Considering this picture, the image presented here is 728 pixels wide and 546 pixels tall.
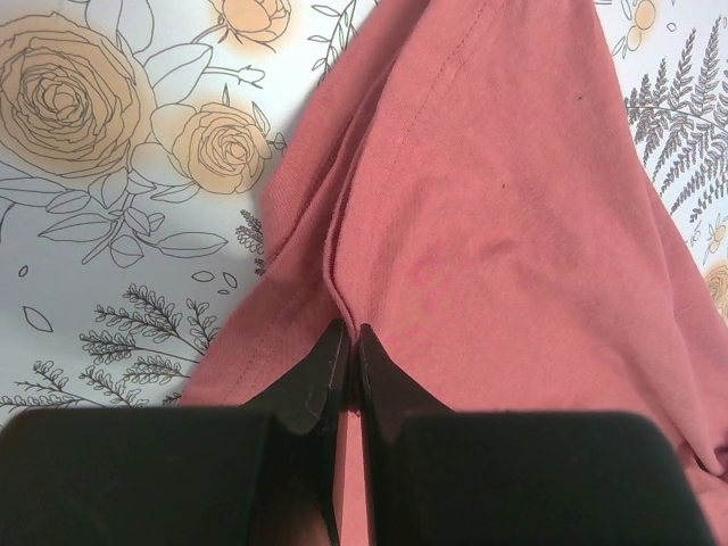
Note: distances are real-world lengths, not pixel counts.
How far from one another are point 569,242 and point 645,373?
0.117 meters

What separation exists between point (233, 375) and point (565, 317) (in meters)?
0.159

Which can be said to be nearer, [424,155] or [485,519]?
[485,519]

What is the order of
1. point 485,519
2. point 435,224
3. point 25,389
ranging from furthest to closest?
point 435,224 → point 25,389 → point 485,519

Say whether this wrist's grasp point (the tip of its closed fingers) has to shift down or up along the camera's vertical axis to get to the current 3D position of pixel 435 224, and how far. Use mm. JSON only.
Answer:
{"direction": "up", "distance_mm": 38}

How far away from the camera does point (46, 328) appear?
12.9 cm

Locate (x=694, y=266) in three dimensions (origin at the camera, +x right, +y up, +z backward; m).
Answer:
(0.189, 0.006, -0.245)

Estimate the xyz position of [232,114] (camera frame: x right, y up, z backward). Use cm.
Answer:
(-3.6, 4.8, -13.1)

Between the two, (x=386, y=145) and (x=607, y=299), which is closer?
(x=386, y=145)

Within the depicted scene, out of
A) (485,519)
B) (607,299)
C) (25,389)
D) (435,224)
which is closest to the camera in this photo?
(485,519)

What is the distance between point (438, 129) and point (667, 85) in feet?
0.433

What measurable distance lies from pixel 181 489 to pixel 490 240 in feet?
0.560

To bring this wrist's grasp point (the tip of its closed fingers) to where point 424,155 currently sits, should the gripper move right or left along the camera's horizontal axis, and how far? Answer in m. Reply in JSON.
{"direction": "right", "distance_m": 0.026}

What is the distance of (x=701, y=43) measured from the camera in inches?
8.13

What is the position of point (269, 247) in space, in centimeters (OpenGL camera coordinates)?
(-2.8, 1.0, -14.8)

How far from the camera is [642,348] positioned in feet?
0.776

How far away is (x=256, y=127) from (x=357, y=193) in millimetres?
37

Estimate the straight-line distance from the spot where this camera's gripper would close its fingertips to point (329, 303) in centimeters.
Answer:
1.3

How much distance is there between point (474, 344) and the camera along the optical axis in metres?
0.201

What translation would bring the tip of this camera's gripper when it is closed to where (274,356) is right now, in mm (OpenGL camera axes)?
(-27, -10, -7)

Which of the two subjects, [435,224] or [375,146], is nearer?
[375,146]

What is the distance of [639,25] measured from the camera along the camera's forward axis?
18.7 centimetres

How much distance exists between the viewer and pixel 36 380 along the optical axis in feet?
0.435

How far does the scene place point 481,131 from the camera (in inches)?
6.54

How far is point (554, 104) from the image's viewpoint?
0.173 m

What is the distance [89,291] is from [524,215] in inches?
6.36

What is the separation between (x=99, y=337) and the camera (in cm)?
13.6
